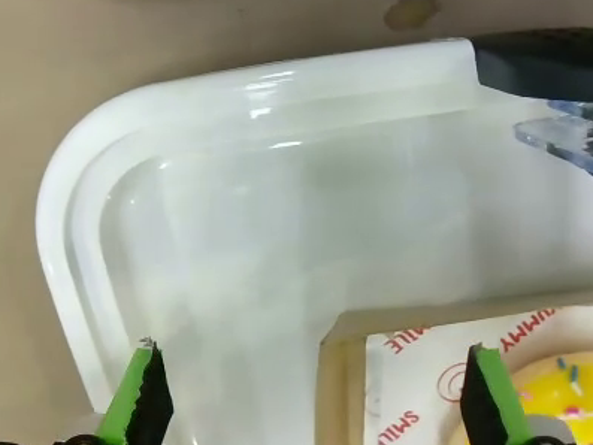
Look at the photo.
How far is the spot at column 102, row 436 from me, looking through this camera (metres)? 0.100 m
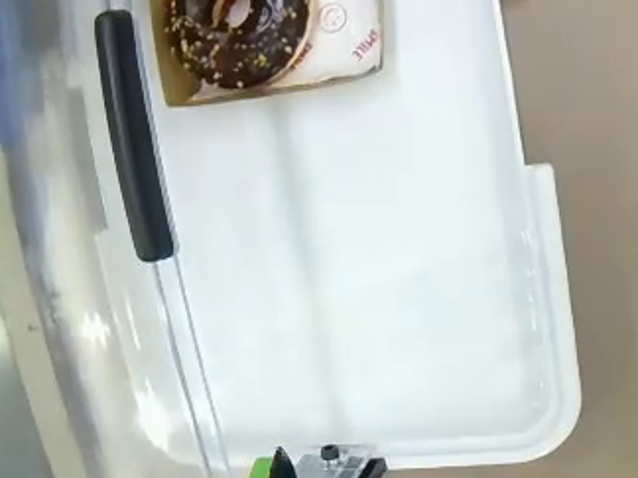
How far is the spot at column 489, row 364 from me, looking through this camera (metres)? 0.405 m
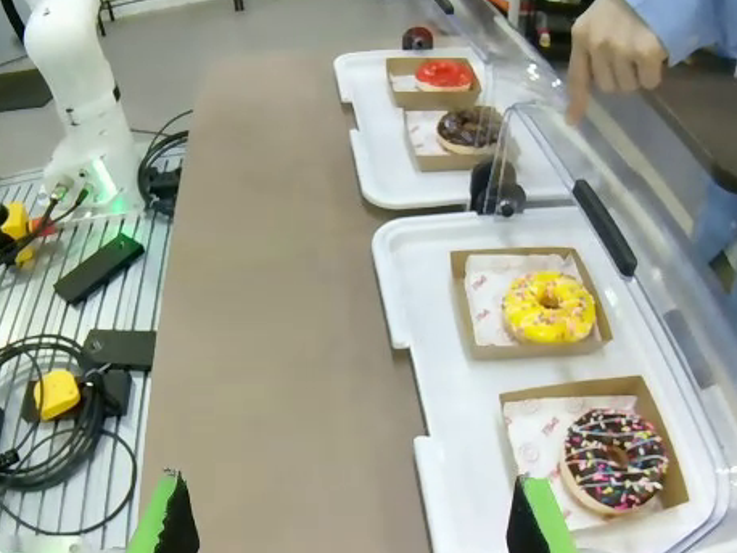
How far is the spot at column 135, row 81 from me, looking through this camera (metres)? 2.944 m
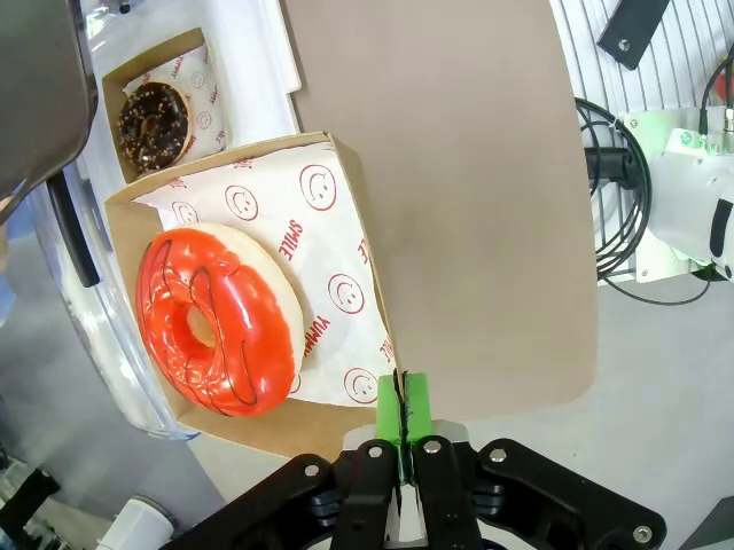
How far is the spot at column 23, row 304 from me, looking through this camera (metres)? 1.509 m
